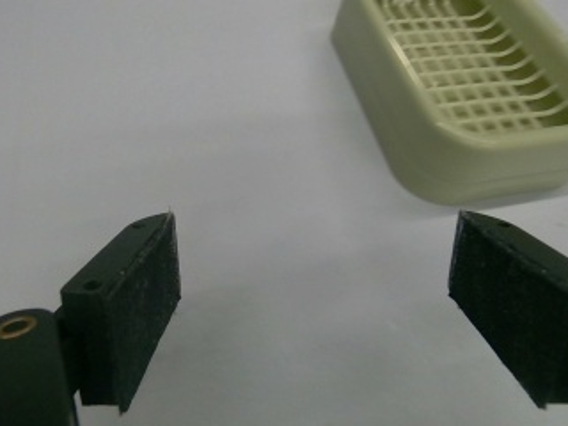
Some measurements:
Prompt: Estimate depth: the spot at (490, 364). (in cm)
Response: About 12 cm from the camera.

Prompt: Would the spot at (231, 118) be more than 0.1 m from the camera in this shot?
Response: yes

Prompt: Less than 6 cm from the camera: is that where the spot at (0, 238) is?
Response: no

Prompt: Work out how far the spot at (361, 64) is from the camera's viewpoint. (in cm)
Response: It's 18 cm away.

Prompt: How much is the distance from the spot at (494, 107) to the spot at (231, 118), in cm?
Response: Straight line: 11 cm.

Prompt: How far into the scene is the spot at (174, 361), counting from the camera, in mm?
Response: I'd estimate 114 mm.

